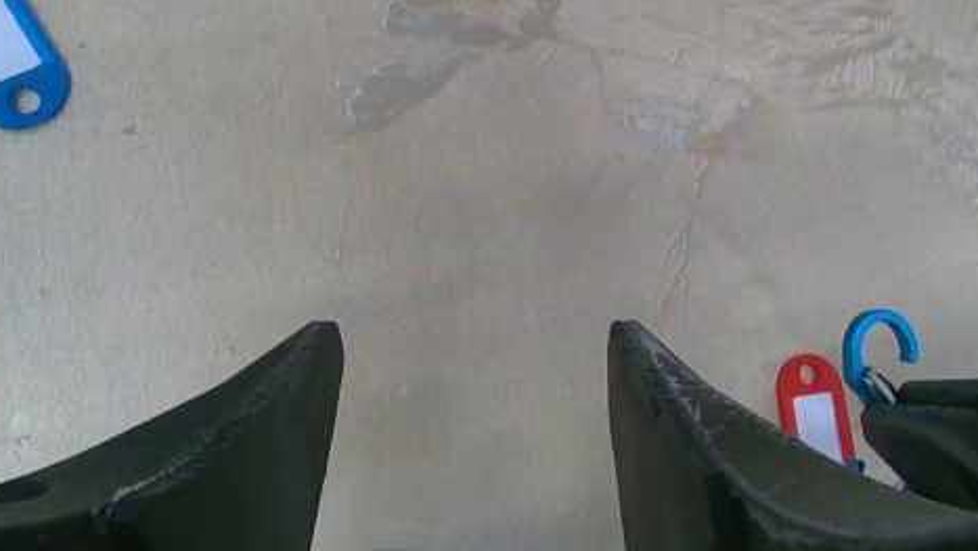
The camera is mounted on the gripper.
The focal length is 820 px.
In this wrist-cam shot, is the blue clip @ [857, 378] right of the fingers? yes
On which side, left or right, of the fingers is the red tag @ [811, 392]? Right!
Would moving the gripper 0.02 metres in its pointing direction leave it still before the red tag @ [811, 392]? yes
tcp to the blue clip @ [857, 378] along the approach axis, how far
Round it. 0.03 metres along the approach axis.
